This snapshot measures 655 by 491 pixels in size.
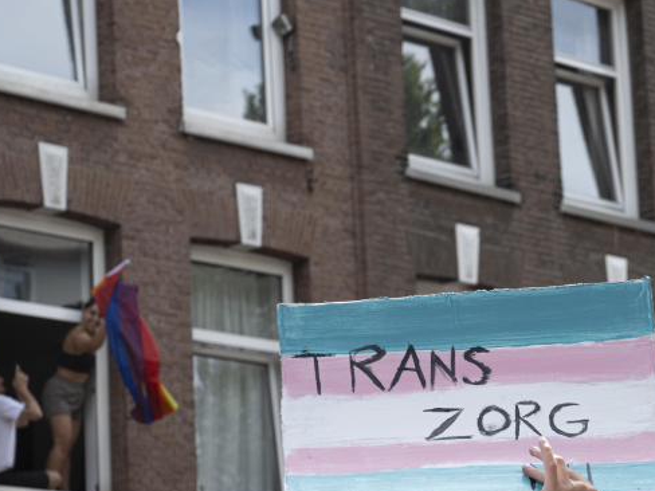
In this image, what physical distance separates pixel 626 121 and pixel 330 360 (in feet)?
42.2

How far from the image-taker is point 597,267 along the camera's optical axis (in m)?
16.6

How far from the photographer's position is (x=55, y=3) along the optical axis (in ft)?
43.9

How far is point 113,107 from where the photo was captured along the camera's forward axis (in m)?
13.0

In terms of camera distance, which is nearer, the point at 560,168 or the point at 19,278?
the point at 19,278

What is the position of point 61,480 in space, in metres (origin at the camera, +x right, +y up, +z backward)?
(-1.93, -1.70, -12.44)

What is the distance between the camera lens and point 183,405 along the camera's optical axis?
13.1 meters

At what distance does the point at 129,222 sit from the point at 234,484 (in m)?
2.29

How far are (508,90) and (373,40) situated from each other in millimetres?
1633

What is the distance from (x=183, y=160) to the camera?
13.6 metres

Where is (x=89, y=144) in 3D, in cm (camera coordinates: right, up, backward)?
(-179, 76, -1293)

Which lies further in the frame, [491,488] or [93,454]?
[93,454]

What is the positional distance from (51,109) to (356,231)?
3162mm

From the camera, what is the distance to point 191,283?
44.7 feet

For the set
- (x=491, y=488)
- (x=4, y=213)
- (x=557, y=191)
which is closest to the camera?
(x=491, y=488)

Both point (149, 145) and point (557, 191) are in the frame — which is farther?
point (557, 191)

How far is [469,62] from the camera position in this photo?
54.1 ft

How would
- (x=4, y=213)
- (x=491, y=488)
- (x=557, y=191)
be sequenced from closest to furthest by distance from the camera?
(x=491, y=488)
(x=4, y=213)
(x=557, y=191)

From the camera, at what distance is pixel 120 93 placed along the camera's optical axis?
1326cm

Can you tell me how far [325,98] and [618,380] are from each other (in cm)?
979

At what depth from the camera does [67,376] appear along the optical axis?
12.6 meters

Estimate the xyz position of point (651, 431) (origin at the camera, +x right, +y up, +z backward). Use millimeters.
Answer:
(962, -552, -5115)

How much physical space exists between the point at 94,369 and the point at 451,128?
15.9 feet
